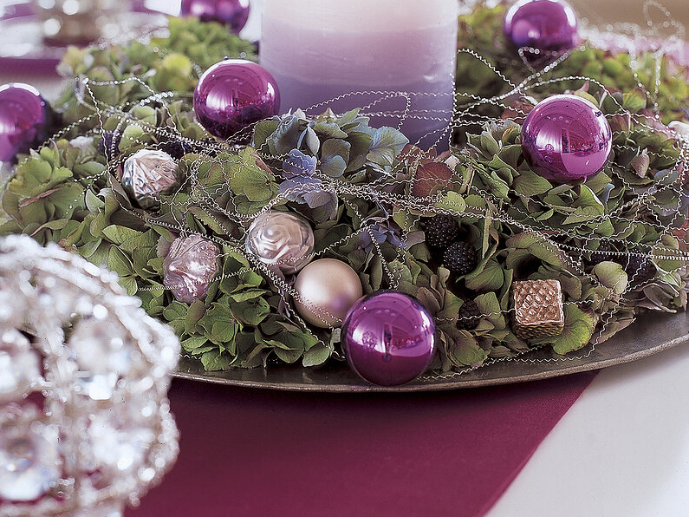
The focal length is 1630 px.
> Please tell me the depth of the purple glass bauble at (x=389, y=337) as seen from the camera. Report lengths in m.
Approximately 0.657 meters.
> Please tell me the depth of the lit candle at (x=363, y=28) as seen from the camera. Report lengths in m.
Approximately 0.752 meters.
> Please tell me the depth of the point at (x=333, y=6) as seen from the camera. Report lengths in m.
Approximately 0.749 meters.
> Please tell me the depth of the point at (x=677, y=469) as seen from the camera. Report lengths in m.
Approximately 0.665 meters.
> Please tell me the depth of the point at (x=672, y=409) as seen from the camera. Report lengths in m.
Approximately 0.687 meters.
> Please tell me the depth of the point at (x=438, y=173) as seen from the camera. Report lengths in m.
Approximately 0.712 meters.
